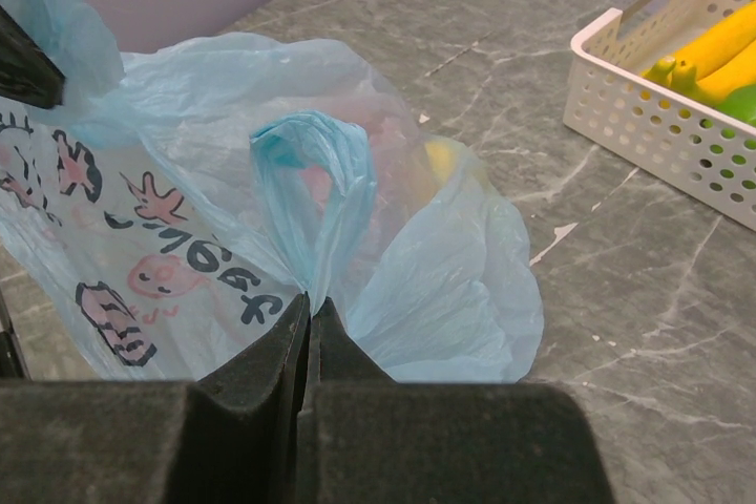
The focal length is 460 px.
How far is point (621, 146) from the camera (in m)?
0.387
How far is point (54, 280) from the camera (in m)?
0.179
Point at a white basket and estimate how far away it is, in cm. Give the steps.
Pixel: (707, 158)
Opposite edges: (564, 118), (731, 118)
Apparent size = 731 - 564 = 167 px
Actual size ≈ 12.9 cm
Depth = focal length * actual size / apparent size = 460 * 12.9 / 167 = 35.5 cm
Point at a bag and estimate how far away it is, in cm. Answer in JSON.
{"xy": [231, 181], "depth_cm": 27.2}
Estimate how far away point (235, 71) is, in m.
0.313
